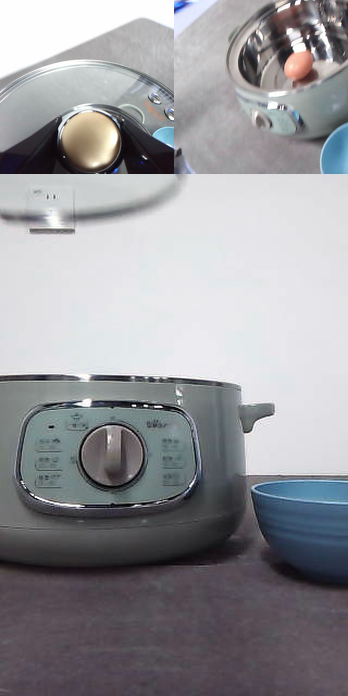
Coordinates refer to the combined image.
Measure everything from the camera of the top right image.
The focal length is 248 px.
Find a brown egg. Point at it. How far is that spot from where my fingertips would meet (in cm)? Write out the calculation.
Where the fingertips would meet: at (271, 155), depth ≈ 13.4 cm
Brown egg: at (299, 65), depth ≈ 41.9 cm
Ahead = object depth - fingertip depth = 41.9 - 13.4 = 28.5 cm
Right of the fingertips ≈ 4.6 cm
Down from the fingertips ≈ -9.6 cm
Straight-line distance = √(ahead² + right² + down²) = √(28.5² + 4.6² + (-9.6)²) = 30.4 cm
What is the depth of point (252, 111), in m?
0.371
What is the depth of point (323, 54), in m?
0.465
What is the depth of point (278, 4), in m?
0.445
